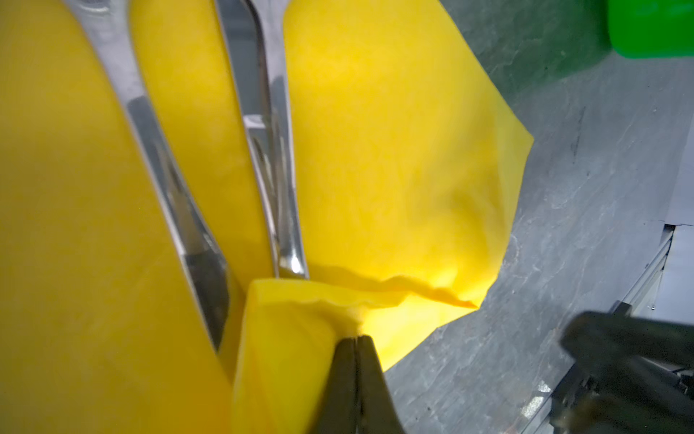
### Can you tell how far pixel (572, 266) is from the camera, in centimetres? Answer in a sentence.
Looking through the camera, pixel (572, 266) is about 20.7 centimetres away.

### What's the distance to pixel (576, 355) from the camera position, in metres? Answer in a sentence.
The estimated depth of pixel (576, 355) from the camera is 0.077 metres.

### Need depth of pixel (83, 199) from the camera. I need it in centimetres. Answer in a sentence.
From the lens, pixel (83, 199) is about 5.1 centimetres away.

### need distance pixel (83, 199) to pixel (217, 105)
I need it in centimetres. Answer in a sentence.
Taking depth into account, pixel (83, 199) and pixel (217, 105) are 3.3 centimetres apart.

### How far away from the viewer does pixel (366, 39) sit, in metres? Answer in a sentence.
Relative to the camera, pixel (366, 39) sits at a depth of 0.075 metres.

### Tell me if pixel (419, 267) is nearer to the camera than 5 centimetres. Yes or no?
no

